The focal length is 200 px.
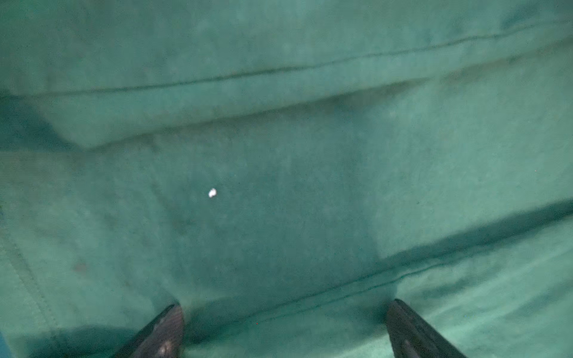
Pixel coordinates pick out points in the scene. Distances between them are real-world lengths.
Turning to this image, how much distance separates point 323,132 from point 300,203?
2.9 cm

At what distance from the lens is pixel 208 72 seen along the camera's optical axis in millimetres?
71

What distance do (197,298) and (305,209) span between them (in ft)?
0.202

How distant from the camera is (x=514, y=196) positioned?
9.1 centimetres

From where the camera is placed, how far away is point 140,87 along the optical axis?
0.070 meters

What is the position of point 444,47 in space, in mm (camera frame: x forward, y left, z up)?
(72, -58, 47)

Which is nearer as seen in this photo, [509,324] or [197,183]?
[197,183]

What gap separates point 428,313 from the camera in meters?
0.099

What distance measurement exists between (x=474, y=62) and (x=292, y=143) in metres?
0.073

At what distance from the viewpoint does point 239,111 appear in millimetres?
76

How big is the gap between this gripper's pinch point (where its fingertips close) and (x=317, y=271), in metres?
0.022

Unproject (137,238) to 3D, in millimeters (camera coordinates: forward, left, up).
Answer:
(83, 61, -20)

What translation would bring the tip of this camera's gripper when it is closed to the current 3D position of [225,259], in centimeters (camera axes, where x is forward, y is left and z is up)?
(-0.5, 2.4, 2.1)

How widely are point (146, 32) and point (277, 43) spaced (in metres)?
0.044

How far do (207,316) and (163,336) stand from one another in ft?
0.067

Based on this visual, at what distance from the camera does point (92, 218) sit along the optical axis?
3.15 inches

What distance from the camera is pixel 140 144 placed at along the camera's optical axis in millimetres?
76

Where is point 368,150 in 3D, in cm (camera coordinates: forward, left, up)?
(8.3, -3.6, 1.4)

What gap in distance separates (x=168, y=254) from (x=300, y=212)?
0.059 metres

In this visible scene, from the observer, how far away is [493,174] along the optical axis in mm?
88

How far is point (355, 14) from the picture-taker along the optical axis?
68mm

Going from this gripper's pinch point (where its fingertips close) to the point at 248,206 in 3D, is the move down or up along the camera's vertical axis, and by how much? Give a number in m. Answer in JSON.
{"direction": "up", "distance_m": 0.043}

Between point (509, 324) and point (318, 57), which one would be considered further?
point (509, 324)

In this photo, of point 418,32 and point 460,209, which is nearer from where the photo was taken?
point 418,32

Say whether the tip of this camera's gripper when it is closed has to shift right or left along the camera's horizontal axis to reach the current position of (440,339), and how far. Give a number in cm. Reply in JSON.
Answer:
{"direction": "right", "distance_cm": 5.4}
